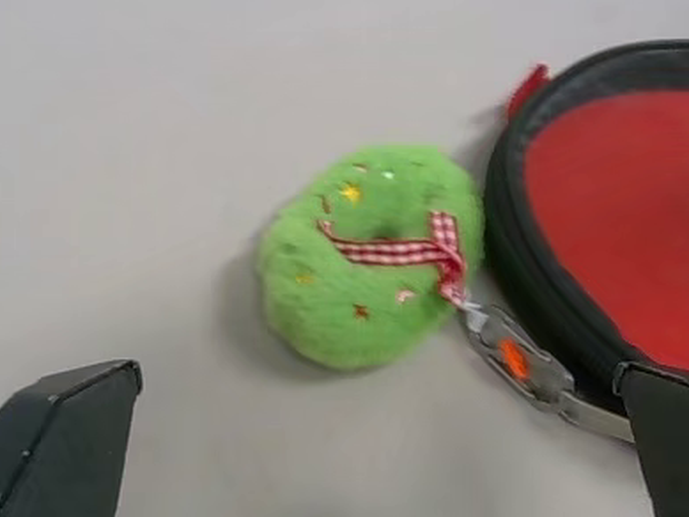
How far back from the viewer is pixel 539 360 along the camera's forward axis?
0.174 metres

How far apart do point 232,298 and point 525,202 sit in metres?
0.086

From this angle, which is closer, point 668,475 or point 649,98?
point 668,475

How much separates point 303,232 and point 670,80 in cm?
16.6

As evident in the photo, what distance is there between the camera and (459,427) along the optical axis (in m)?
0.170

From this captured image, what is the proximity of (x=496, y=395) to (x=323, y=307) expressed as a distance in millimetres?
52

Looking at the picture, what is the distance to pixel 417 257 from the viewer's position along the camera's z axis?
182 millimetres

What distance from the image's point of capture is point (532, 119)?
9.09 inches

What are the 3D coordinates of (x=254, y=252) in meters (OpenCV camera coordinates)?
(-0.027, -0.002, 0.206)

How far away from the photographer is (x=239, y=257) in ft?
0.670

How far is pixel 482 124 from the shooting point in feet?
0.854

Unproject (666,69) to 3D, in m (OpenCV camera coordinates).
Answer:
(0.118, -0.069, 0.265)

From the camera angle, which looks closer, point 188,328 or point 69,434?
point 69,434

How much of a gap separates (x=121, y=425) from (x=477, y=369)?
0.371 feet

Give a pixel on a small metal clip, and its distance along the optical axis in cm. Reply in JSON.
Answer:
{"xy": [521, 367], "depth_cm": 17.7}

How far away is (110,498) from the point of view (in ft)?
0.280

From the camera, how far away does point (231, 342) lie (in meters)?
0.182

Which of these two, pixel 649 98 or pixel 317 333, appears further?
pixel 649 98
